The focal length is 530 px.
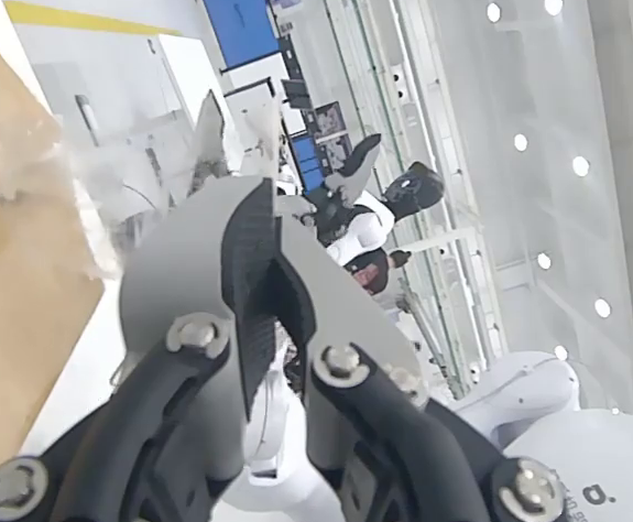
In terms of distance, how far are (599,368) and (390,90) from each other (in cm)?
574.7

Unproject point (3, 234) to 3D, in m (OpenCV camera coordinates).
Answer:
(-0.181, -0.015, 0.288)

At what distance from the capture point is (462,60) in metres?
8.464

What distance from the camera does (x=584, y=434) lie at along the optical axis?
1.800 feet

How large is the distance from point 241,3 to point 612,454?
8000 mm

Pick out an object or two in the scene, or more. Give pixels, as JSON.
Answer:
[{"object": "clear tape", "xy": [67, 183]}]

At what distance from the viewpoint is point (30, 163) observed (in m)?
0.319

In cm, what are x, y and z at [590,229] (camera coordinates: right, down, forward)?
(426.3, -49.8, 852.1)

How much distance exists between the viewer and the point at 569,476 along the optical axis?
492 millimetres

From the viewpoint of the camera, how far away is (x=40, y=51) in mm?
2138

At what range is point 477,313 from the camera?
9336 mm

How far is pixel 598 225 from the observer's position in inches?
329.78

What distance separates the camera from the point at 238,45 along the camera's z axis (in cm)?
751.9

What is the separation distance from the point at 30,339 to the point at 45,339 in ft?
0.054
